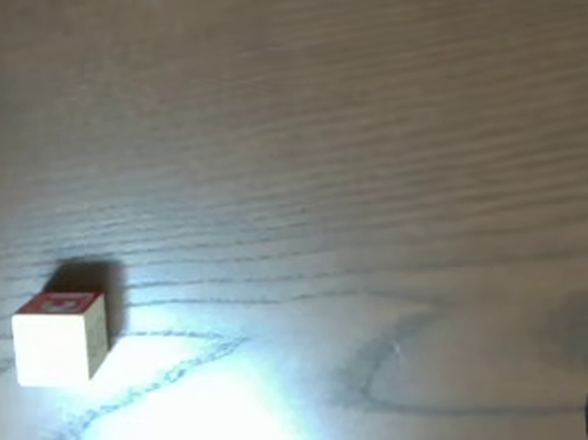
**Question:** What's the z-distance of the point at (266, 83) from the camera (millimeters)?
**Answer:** 264 mm

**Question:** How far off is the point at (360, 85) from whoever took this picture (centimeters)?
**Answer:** 26.3 cm

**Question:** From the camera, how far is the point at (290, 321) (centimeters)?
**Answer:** 28.5 cm

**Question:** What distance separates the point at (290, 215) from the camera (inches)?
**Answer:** 10.8 in

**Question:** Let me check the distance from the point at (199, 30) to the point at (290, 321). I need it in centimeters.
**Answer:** 13.1 cm

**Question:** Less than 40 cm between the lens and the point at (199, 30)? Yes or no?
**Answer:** yes

